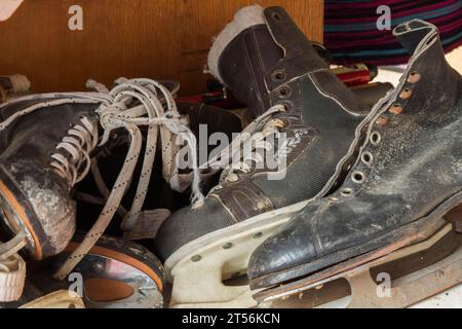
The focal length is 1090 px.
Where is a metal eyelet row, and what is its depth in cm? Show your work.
Pixel: (378, 136)
Edges: (333, 199), (416, 72)
Apparent size = sqrt((416 - 333)**2 + (199 - 72)**2) = 152 px
Physical size ~ 13.8 cm
Distance = focal length * physical size / apparent size = 1090 * 13.8 / 152 = 99.0 cm
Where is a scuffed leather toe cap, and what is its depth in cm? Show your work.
Pixel: (190, 226)
Edges: (154, 246), (225, 209)
Apparent size = sqrt((225 - 154)**2 + (246 - 209)**2) = 80 px
Physical size ~ 7.3 cm
Distance = focal length * physical size / apparent size = 1090 * 7.3 / 80 = 99.5 cm
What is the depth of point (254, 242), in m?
0.994
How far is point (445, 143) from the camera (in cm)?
99.2
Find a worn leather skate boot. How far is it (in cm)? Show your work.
Pixel: (252, 189)
Edges: (202, 304), (305, 37)
Apparent size = sqrt((305 - 202)**2 + (304 - 37)**2) = 286 px
Physical size ~ 27.1 cm
Distance = focal length * physical size / apparent size = 1090 * 27.1 / 286 = 103.3 cm
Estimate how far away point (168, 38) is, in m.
1.276
